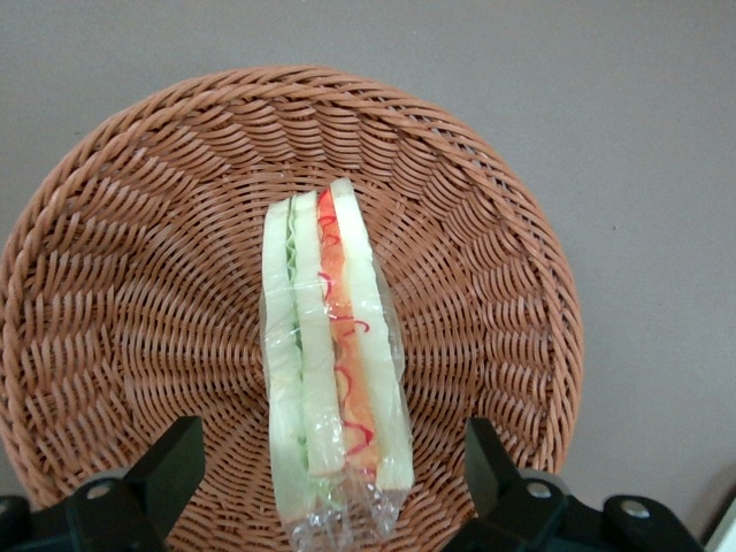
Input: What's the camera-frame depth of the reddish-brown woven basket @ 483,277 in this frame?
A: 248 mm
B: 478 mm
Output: A
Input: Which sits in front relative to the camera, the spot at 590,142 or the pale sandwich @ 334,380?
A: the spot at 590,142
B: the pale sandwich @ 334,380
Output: B
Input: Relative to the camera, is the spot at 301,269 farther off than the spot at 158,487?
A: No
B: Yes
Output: B
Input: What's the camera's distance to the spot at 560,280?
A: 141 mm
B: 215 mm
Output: B
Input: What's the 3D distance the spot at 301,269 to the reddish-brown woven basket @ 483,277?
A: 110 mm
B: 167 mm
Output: A
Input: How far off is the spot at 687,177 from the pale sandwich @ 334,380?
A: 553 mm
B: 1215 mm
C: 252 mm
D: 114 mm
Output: C
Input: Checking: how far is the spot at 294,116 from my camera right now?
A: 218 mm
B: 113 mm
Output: A
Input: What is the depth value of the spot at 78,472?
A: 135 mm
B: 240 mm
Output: B
